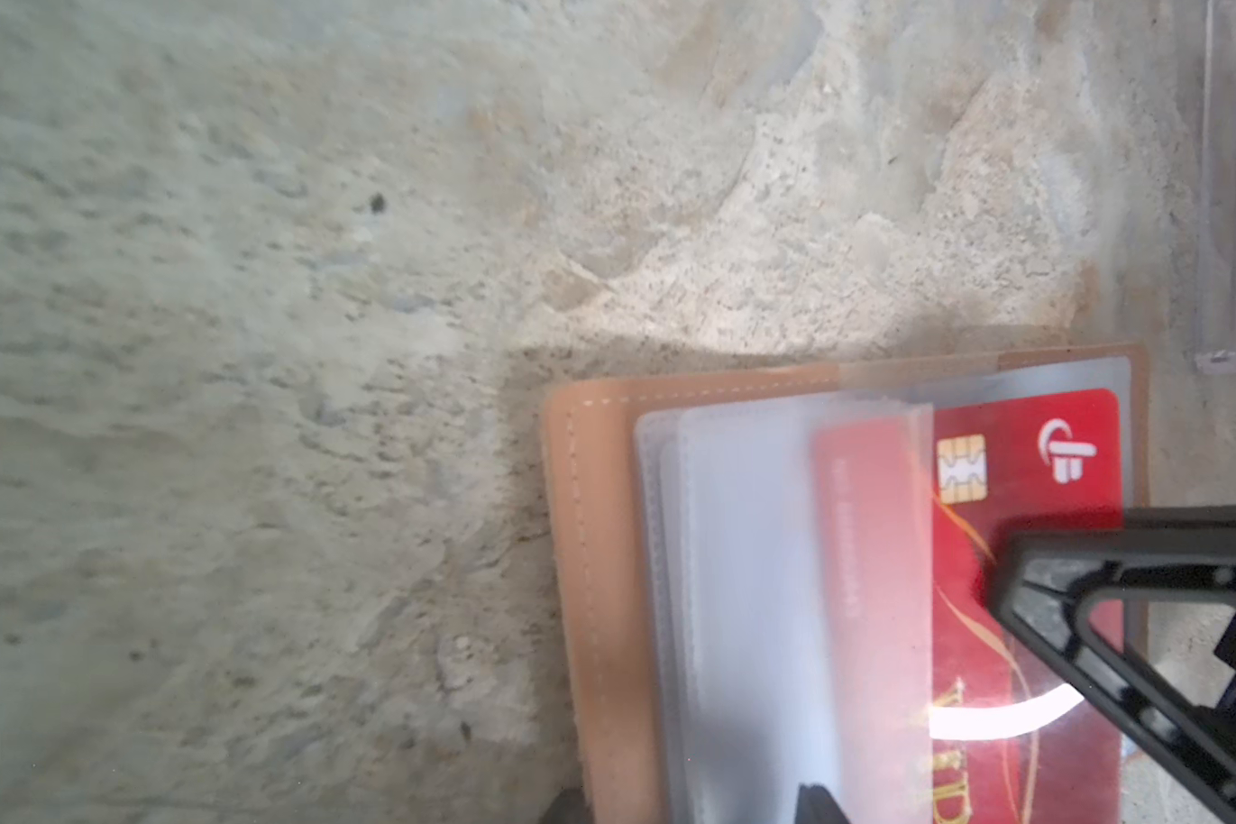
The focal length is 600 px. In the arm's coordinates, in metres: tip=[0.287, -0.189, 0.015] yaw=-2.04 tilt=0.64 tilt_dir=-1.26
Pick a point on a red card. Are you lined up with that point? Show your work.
Red card: at (965, 645)
Spot straight below the gripper: (682, 803)
Offset right in the image ≈ 0.058 m
Offset up in the image ≈ 0.017 m
Image right, in the arm's axes = (cos(yaw), sin(yaw)) = (cos(-2.04), sin(-2.04)) = (-0.452, -0.892)
Image up, in the arm's axes = (-sin(yaw), cos(yaw)) = (0.892, -0.452)
Move = offset right × image right + offset up × image up = 0.058 × (-0.452, -0.892) + 0.017 × (0.892, -0.452) = (-0.011, -0.059) m
Goal = tip + move = (0.287, -0.189) + (-0.011, -0.059) = (0.276, -0.248) m
Distance to move = √((-0.011)² + (-0.059)²) = 0.060 m
Lined up (within 0.02 m)? 0.060 ≥ 0.02, so no
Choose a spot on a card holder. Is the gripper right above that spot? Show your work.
Card holder: at (599, 596)
Spot straight below the gripper: (682, 803)
Offset right in the image ≈ -0.014 m
Offset up in the image ≈ 0.033 m
Image right, in the arm's axes = (cos(yaw), sin(yaw)) = (cos(-2.04), sin(-2.04)) = (-0.452, -0.892)
Image up, in the arm's axes = (-sin(yaw), cos(yaw)) = (0.892, -0.452)
Move = offset right × image right + offset up × image up = -0.014 × (-0.452, -0.892) + 0.033 × (0.892, -0.452) = (0.036, -0.002) m
Goal = tip + move = (0.287, -0.189) + (0.036, -0.002) = (0.323, -0.191) m
Distance to move = √(0.036² + (-0.002)²) = 0.036 m
Lined up (within 0.02 m)? 0.036 ≥ 0.02, so no
